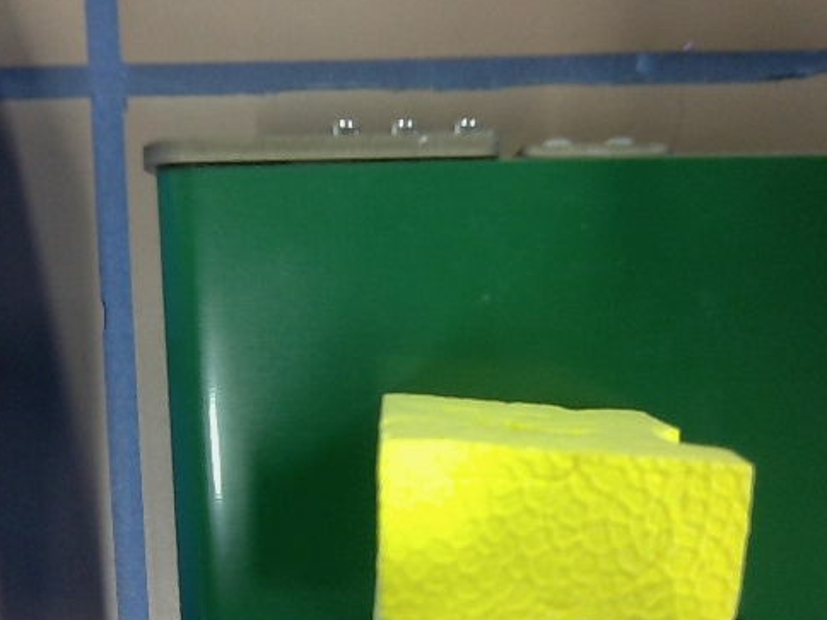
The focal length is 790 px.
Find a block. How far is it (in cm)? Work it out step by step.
Pixel: (552, 595)
Edge pixels: (377, 580), (741, 592)
Apparent size = √((741 - 377)² + (592 - 580)²) = 364 px
Actual size ≈ 6.0 cm
Depth = focal length × actual size / apparent size = 790 × 6.0 / 364 = 13.0 cm
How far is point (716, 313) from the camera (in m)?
0.18
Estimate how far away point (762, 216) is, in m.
0.18
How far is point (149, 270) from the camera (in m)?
0.25
